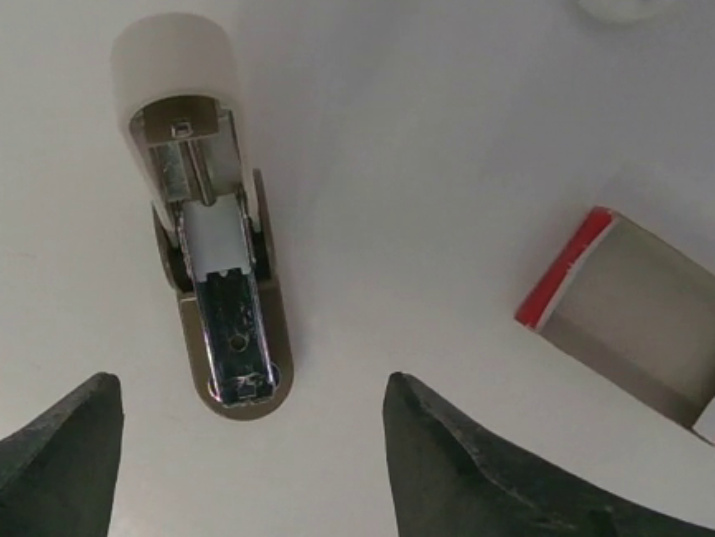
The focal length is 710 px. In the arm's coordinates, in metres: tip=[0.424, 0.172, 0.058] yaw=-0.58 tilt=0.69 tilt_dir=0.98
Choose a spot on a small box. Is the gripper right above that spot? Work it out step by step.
Small box: at (646, 318)
Spot straight below the gripper: (251, 349)
Gap right in the picture ≈ 0.110 m
Gap up in the picture ≈ 0.004 m
Picture right, in the arm's axes = (cos(yaw), sin(yaw)) = (cos(-0.58), sin(-0.58)) = (0.836, -0.548)
Picture up, in the arm's axes = (-sin(yaw), cos(yaw)) = (0.548, 0.836)
Move = gap right × picture right + gap up × picture up = 0.110 × (0.836, -0.548) + 0.004 × (0.548, 0.836) = (0.094, -0.057) m
New position = tip + move = (0.424, 0.172) + (0.094, -0.057) = (0.518, 0.115) m
Distance to move = √(0.094² + (-0.057)²) = 0.110 m
Lined up (within 0.02 m)? 0.110 ≥ 0.02, so no
